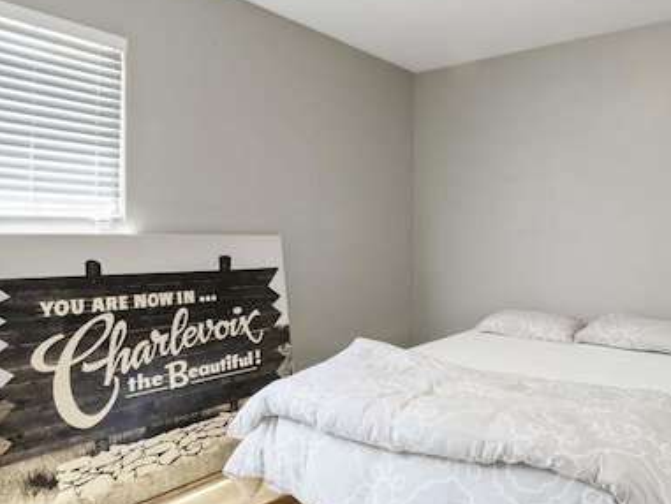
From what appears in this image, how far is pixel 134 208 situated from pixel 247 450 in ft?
4.05

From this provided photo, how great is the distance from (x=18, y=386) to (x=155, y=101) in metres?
1.38

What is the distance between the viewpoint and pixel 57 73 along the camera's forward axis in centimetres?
252

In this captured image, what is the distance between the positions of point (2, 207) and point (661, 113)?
3.42 metres

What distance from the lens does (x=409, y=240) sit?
14.1ft

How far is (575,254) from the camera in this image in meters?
3.43

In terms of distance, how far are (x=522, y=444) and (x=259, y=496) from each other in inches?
56.6

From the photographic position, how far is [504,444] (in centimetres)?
158

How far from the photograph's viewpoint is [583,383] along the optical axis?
2.16 metres

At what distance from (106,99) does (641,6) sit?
2.86 m

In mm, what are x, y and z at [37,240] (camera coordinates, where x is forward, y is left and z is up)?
(2400, 1172, 50)

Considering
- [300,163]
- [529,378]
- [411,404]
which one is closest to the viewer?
[411,404]

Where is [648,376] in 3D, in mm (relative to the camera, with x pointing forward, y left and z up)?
(2278, -1416, -563)

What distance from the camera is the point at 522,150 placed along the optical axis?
12.1 ft

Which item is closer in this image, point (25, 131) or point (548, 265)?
point (25, 131)

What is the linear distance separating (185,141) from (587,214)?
247 cm

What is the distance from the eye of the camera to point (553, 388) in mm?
2062

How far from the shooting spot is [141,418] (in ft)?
8.55

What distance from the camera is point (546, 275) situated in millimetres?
3562

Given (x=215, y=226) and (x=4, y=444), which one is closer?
(x=4, y=444)

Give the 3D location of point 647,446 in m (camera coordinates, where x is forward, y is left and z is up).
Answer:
(1.49, -0.92, -0.57)

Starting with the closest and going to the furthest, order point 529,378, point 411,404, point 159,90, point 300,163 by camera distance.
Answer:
1. point 411,404
2. point 529,378
3. point 159,90
4. point 300,163
